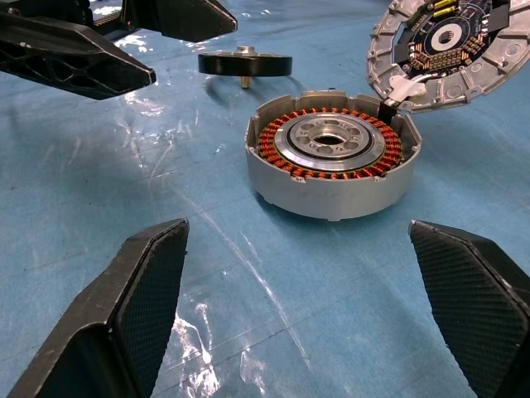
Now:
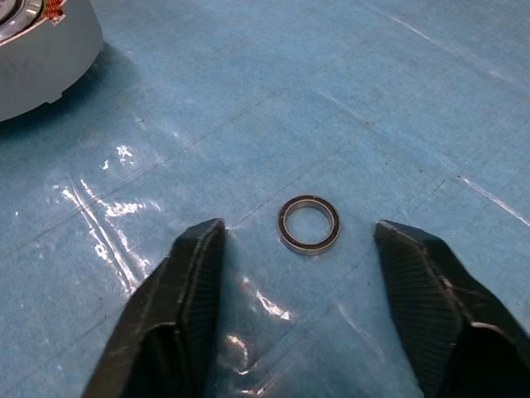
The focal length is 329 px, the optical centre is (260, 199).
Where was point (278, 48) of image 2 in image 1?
hidden
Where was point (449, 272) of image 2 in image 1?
on the gripper
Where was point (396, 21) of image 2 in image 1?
out of view
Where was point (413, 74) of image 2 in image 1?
out of view
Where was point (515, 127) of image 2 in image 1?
out of view
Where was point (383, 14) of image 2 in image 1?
out of view
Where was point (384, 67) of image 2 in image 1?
out of view
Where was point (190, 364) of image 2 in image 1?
on the gripper
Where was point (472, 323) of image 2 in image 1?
on the gripper
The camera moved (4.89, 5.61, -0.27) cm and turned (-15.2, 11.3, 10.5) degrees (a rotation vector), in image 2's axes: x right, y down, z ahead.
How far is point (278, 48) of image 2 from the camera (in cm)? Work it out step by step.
Match in image 1: hidden, so can't triangulate
Depth ≈ 16.2 cm
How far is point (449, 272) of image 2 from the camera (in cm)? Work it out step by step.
Match in image 1: it moves with the camera, so can't triangulate
Depth ≈ 7.1 cm
